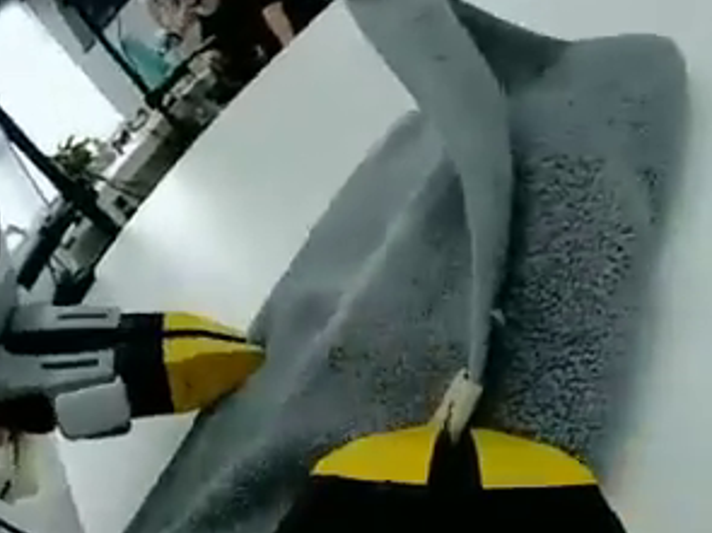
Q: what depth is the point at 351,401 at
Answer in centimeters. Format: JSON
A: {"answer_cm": 14.9}
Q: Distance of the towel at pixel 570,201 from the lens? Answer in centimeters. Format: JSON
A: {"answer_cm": 14.0}
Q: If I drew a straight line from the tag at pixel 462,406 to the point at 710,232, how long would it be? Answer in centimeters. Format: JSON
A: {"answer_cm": 9.1}
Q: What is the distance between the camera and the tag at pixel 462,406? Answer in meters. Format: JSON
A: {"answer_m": 0.116}
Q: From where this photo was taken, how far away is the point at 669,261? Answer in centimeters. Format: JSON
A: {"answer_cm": 13.0}
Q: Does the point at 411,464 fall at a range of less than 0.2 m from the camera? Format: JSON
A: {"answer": true}
